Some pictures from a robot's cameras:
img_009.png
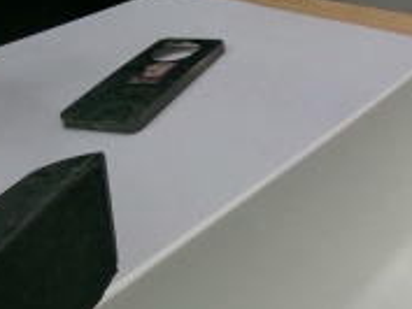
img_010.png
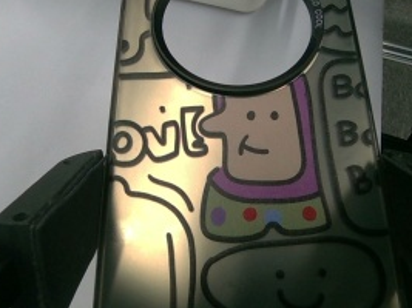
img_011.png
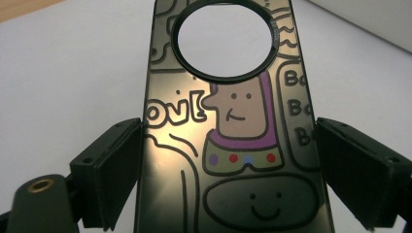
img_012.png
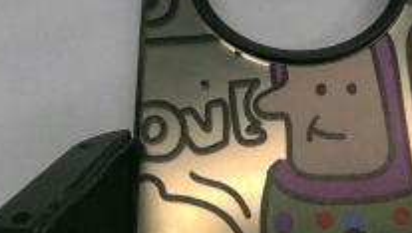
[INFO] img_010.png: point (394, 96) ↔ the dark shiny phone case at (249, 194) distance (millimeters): 1060
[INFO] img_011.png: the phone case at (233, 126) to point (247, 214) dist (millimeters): 32
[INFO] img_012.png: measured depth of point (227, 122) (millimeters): 88
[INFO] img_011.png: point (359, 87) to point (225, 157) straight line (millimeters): 229
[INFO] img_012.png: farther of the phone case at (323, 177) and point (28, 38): point (28, 38)
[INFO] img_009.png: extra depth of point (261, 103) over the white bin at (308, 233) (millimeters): 220
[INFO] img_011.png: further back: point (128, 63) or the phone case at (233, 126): point (128, 63)
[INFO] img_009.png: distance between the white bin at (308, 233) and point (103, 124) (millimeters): 264
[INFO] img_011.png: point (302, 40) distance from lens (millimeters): 269
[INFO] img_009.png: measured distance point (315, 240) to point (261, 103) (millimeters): 228
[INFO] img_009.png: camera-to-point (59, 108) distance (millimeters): 482
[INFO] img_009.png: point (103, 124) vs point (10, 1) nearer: point (103, 124)
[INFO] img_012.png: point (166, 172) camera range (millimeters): 86
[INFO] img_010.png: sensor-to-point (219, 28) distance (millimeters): 278
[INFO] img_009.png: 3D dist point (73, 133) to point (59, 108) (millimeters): 59
